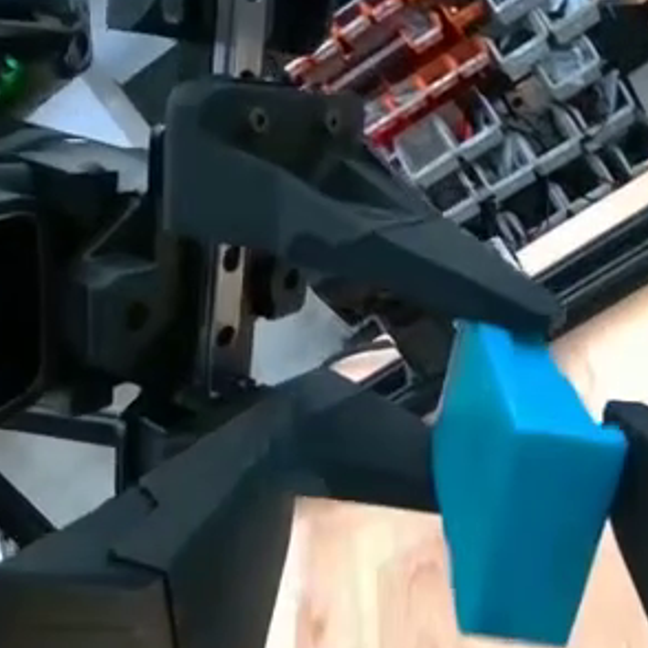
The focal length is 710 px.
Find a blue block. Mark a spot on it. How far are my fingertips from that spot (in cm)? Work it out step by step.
Where the fingertips would meet: pixel (445, 423), depth ≈ 10.9 cm
Blue block: pixel (527, 459), depth ≈ 9.0 cm
Ahead = object depth − fingertip depth = 9.0 − 10.9 = -1.9 cm
Right of the fingertips ≈ 0.9 cm
Down from the fingertips ≈ 0.1 cm
Distance = √(ahead² + right² + down²) = √((-1.9)² + 0.9² + 0.1²) = 2.1 cm
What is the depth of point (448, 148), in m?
2.057
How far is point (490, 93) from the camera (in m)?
2.015
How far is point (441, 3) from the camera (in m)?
1.938
